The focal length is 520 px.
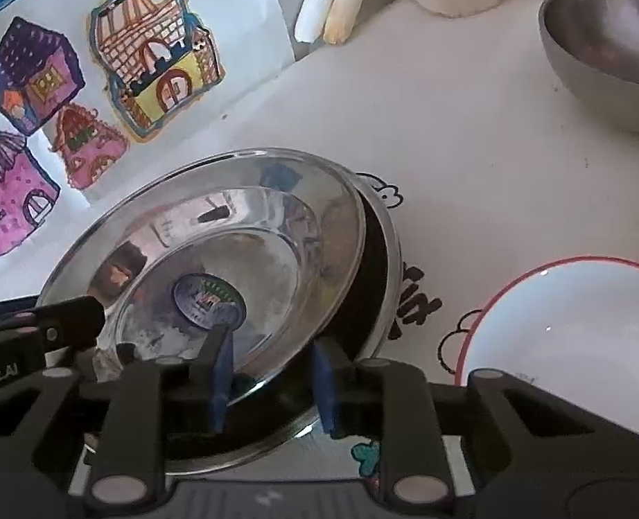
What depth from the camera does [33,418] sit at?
0.224 feet

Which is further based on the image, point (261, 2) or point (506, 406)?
point (261, 2)

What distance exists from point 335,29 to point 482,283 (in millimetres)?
244

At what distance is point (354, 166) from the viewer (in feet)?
0.940

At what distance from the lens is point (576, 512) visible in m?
0.052

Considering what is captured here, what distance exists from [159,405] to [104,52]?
0.959 feet

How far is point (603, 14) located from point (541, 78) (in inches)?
2.36

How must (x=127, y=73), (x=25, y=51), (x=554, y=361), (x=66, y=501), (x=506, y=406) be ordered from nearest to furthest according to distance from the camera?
(x=66, y=501) → (x=506, y=406) → (x=554, y=361) → (x=25, y=51) → (x=127, y=73)

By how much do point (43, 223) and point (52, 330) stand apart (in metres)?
0.189

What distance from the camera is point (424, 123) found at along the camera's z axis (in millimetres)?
292

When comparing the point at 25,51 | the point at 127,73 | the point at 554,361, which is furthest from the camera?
the point at 127,73

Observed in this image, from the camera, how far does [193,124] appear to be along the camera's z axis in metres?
0.355

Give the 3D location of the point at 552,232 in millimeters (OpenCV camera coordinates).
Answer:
(108, -11, 220)

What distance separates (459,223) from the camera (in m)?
0.240

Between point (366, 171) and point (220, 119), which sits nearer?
point (366, 171)

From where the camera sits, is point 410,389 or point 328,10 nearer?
point 410,389

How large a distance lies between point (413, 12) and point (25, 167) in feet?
1.046

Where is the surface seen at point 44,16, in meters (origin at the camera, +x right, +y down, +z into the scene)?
(-0.168, -0.149, 0.259)

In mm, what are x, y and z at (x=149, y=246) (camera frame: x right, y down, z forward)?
(-78, -5, 227)

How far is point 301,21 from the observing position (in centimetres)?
36.6

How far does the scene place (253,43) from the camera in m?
0.353

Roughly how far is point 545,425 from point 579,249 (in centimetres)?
15.9

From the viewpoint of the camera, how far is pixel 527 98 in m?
0.280
